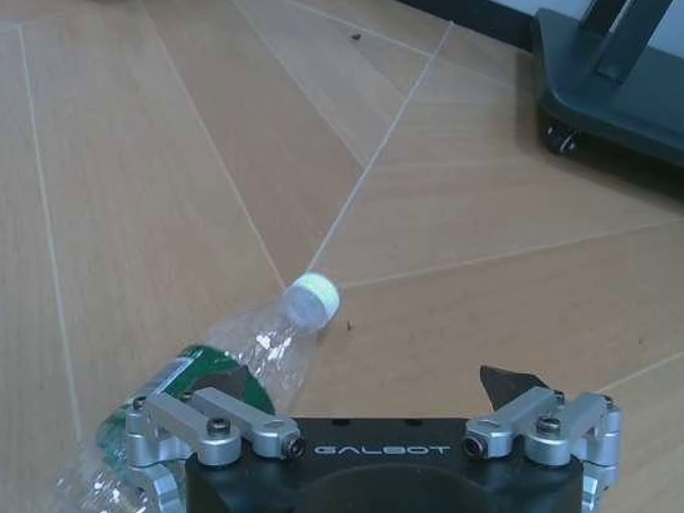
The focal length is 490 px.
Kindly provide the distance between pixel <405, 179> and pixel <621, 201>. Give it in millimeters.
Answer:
Approximately 287 mm
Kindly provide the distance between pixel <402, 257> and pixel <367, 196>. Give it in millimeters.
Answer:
Approximately 81 mm
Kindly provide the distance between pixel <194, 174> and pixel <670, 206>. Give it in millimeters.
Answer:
Approximately 575 mm
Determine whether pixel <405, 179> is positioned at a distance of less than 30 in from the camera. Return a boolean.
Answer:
True
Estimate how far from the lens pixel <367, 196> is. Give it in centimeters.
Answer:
Approximately 46.4 cm
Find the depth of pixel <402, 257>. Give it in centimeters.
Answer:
Approximately 41.3 cm
